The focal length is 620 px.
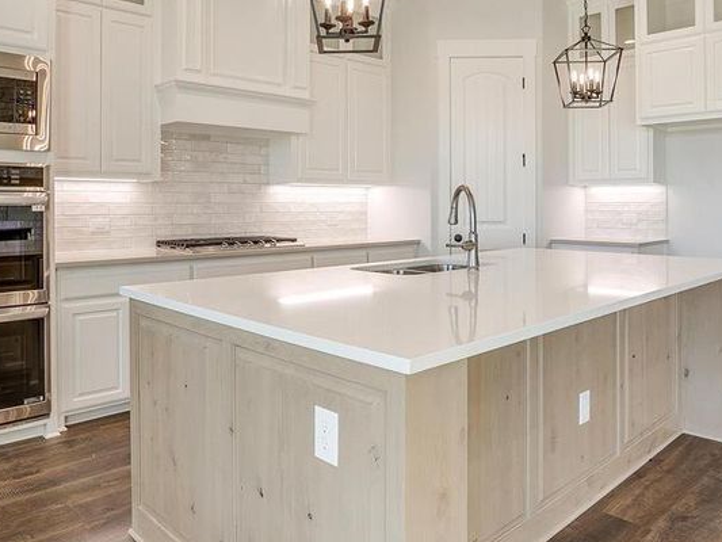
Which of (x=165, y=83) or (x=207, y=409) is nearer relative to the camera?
(x=207, y=409)

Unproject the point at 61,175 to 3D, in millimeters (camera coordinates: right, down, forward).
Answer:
(-1683, -541, 3455)

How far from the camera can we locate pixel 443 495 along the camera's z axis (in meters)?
1.41

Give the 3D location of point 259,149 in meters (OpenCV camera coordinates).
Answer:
(-0.77, -0.93, 4.67)

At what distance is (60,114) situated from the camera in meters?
3.40

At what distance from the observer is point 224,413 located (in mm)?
1815

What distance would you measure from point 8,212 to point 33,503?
4.35ft

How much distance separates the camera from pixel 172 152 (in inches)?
163

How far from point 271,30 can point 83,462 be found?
2.87 meters

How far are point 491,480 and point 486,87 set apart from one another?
3626 mm

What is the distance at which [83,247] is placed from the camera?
3.80m

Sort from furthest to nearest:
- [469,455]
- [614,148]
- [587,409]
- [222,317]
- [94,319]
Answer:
[614,148] → [94,319] → [587,409] → [469,455] → [222,317]

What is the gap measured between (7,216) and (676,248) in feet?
15.7

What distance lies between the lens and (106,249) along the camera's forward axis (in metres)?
3.84

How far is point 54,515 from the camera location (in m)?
2.43

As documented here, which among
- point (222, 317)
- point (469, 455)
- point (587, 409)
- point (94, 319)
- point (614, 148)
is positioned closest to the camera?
point (222, 317)

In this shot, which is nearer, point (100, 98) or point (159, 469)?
point (159, 469)

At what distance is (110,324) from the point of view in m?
3.40

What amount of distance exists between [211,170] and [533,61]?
266cm

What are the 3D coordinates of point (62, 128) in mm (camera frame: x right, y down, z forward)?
(-1667, -802, 3417)

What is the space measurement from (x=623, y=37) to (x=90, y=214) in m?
4.28

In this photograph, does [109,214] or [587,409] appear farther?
[109,214]

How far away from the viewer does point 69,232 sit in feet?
12.3
